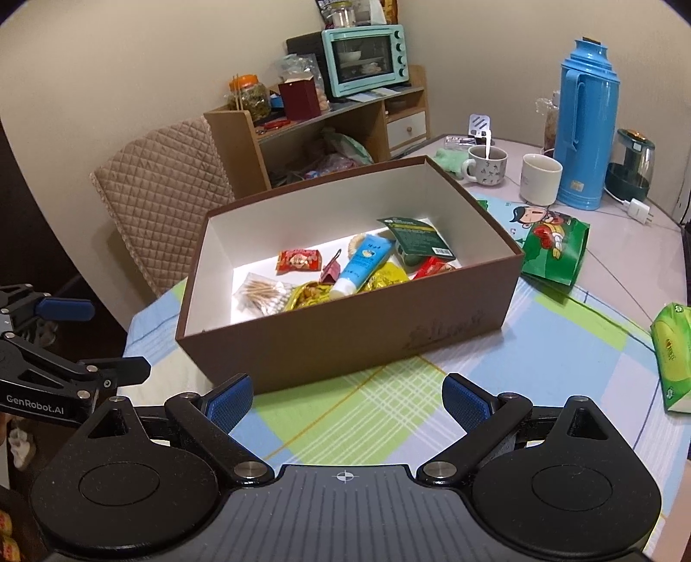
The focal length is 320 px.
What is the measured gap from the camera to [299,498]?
5.0 cm

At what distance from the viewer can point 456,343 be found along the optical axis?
0.357 metres

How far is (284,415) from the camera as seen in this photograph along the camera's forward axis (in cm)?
33.0

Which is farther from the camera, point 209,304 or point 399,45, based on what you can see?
point 399,45

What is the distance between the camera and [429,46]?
3.512 ft

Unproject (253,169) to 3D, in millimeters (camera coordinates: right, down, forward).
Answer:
(-303, -432, 985)

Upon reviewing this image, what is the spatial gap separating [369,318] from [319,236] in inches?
9.94

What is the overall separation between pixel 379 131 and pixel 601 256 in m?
1.078

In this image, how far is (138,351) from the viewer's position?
42.3 cm

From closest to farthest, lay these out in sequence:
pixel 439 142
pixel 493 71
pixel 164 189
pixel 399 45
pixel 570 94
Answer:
1. pixel 570 94
2. pixel 439 142
3. pixel 164 189
4. pixel 493 71
5. pixel 399 45

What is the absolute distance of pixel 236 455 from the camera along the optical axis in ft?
0.204

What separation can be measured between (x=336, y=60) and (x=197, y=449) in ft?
4.328

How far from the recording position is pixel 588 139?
41.6cm

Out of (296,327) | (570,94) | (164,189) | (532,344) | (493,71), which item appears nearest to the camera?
(296,327)

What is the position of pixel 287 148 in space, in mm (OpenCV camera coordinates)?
(-261, -700, 1363)

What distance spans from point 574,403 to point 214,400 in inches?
4.55

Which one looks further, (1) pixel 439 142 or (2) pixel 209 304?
(1) pixel 439 142

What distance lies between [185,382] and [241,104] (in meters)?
1.044

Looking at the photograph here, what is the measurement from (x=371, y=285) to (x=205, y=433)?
357mm

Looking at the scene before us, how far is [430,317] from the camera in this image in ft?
1.021

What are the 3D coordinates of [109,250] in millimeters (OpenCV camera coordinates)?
(-932, -197, 1027)

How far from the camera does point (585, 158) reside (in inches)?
17.52

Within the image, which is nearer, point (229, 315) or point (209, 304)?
point (209, 304)
